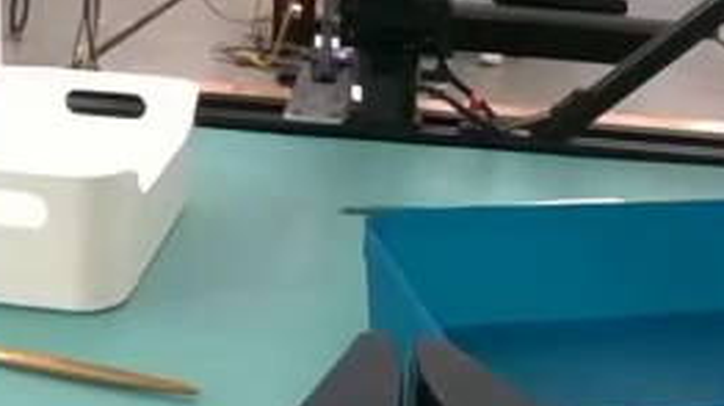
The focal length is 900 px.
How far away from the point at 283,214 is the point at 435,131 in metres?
0.21

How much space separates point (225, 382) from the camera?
42.4 centimetres

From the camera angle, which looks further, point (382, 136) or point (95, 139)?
point (382, 136)

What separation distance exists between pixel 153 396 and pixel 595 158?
481mm

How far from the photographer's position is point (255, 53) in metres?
3.88

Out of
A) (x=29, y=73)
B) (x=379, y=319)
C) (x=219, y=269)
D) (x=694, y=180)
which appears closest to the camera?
(x=379, y=319)

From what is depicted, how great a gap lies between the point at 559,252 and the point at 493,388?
1.353ft

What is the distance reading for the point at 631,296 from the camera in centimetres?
51.1

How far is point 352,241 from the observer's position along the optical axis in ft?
1.90

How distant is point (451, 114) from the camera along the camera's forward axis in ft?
2.65

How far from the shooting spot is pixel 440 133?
0.77 m

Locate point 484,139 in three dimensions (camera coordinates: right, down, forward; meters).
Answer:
(0.104, -0.054, 0.768)

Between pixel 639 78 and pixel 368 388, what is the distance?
2.321 ft

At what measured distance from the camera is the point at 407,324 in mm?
389

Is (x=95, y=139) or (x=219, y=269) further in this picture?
(x=95, y=139)

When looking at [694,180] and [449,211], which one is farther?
[694,180]

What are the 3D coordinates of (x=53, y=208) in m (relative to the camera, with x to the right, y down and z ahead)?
(-0.154, 0.003, 0.439)

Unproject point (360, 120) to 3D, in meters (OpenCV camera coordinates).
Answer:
(-0.002, -0.071, 0.769)

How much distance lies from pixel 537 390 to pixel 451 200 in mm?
240

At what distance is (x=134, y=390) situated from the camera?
1.348ft

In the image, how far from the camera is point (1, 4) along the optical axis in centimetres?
372.3

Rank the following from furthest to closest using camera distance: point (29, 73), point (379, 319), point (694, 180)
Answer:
point (694, 180) → point (29, 73) → point (379, 319)

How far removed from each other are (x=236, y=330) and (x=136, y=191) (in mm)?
89
